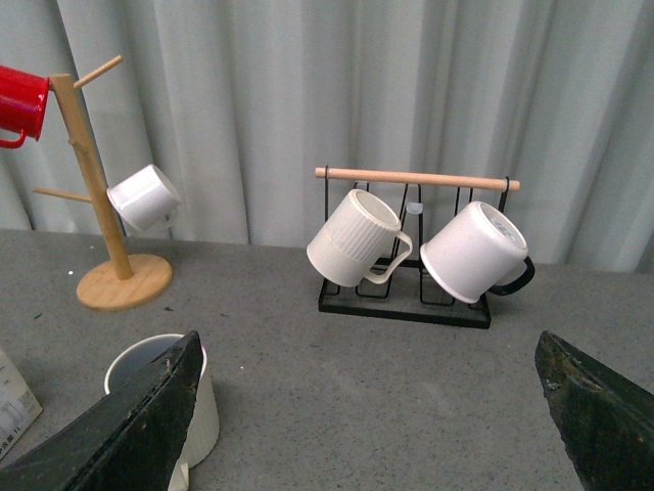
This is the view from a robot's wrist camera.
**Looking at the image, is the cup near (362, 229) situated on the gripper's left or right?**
right

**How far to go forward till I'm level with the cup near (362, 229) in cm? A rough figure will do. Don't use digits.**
thirty-three centimetres

